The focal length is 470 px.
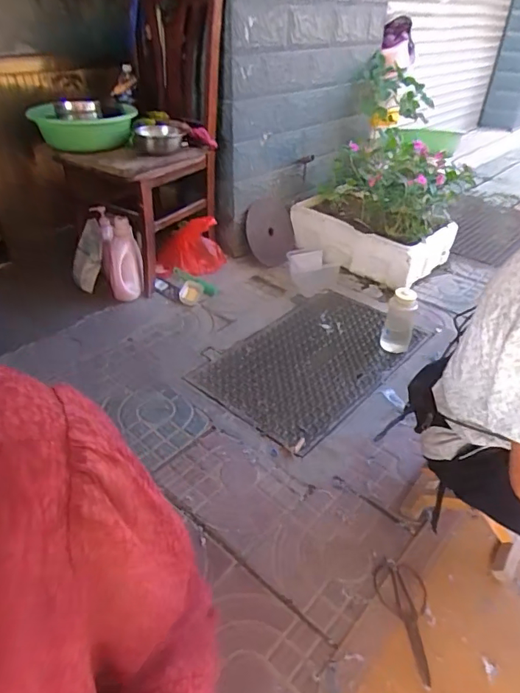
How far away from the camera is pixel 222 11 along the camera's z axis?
131.9cm

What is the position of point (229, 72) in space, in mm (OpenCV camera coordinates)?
(-96, -860, 1484)

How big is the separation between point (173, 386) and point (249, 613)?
0.638 meters

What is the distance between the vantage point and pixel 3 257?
1.648 metres

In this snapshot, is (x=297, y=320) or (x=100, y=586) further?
(x=297, y=320)

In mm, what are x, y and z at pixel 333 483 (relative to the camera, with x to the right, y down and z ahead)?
(172, 321, 1111)

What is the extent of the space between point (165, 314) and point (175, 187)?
0.661 meters

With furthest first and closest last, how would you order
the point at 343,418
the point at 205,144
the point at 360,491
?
1. the point at 205,144
2. the point at 343,418
3. the point at 360,491

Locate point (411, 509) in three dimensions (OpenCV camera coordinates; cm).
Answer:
(33.7, 36.1, 104.9)

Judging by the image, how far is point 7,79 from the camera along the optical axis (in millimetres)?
1363

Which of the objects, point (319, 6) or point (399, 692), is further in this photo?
point (319, 6)

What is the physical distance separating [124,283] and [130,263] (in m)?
0.083

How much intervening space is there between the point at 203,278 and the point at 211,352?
0.408m

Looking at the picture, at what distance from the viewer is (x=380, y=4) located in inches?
73.71

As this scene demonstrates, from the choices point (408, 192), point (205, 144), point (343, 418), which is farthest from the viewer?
point (408, 192)

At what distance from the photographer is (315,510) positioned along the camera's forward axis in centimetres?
105.7

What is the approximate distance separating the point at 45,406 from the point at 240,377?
1193 mm

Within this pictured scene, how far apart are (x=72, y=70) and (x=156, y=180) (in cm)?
46.6

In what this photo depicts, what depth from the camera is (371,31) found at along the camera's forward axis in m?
1.906

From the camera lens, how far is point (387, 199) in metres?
1.824

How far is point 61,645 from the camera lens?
0.216 meters

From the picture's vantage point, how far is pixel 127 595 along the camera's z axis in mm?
251

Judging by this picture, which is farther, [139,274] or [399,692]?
[139,274]
